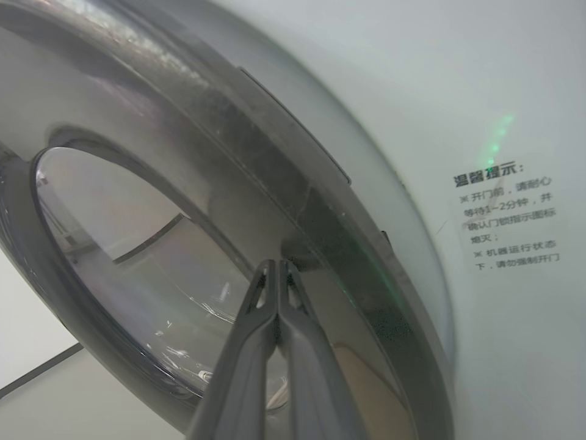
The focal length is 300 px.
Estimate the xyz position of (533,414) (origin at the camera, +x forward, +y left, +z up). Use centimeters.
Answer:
(13.0, -10.3, -8.3)

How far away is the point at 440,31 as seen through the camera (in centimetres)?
7.9

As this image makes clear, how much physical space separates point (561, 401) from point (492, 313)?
0.166 ft

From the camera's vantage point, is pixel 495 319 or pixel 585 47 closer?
pixel 585 47

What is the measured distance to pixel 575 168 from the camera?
0.273ft

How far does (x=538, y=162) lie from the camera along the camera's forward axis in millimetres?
86

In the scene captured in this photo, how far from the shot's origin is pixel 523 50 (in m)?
0.075

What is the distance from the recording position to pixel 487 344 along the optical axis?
0.402 feet

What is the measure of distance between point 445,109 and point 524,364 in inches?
4.13

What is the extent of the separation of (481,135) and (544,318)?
0.231 feet

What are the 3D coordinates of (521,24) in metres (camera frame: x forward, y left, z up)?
(0.073, -0.055, 0.047)

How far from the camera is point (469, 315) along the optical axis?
4.69 inches

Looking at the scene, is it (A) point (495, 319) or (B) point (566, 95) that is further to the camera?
(A) point (495, 319)

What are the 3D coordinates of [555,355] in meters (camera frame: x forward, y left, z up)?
(0.113, -0.097, -0.050)

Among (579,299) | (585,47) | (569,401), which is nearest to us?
(585,47)

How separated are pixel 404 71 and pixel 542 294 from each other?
3.41 inches

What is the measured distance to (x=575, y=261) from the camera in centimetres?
9.5

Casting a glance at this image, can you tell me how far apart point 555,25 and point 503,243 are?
0.062m

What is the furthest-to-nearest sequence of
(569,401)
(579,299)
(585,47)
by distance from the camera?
(569,401), (579,299), (585,47)

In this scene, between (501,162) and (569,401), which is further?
(569,401)

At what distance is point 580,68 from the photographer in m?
0.072

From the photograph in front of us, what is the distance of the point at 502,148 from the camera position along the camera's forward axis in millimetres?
88
